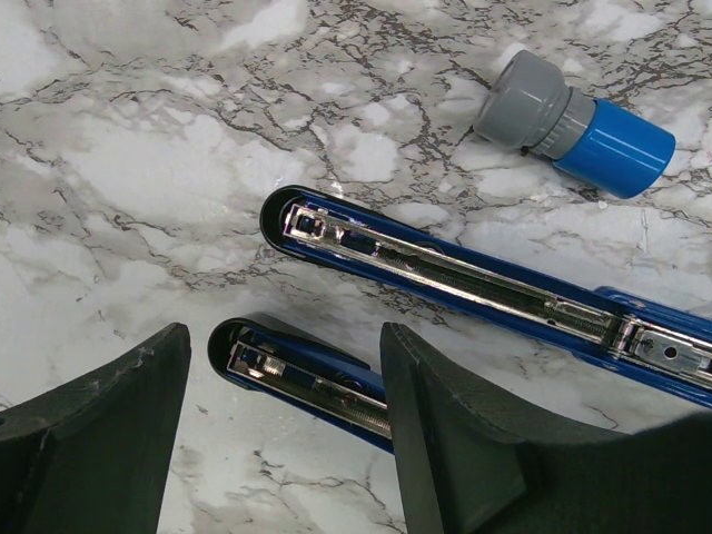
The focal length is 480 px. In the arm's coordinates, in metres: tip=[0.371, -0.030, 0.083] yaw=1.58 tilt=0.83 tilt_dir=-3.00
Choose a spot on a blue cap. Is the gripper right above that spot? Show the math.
Blue cap: at (574, 126)
Where the gripper would land: (314, 306)
Gap right in the image: about 0.097 m
Gap up in the image: about 0.069 m
Image right, in the arm's axes = (cos(yaw), sin(yaw)) = (cos(1.58), sin(1.58)) = (-0.009, 1.000)
Image up, in the arm's axes = (-sin(yaw), cos(yaw)) = (-1.000, -0.009)
Move = gap right * image right + gap up * image up = 0.097 * (-0.009, 1.000) + 0.069 * (-1.000, -0.009) = (-0.070, 0.096) m
Target = tip + move = (0.371, -0.030) + (-0.070, 0.096) = (0.301, 0.066) m
Length of the move = sqrt((-0.070)^2 + 0.096^2) = 0.119 m
Lined up (within 0.02 m)? 0.119 >= 0.02, so no
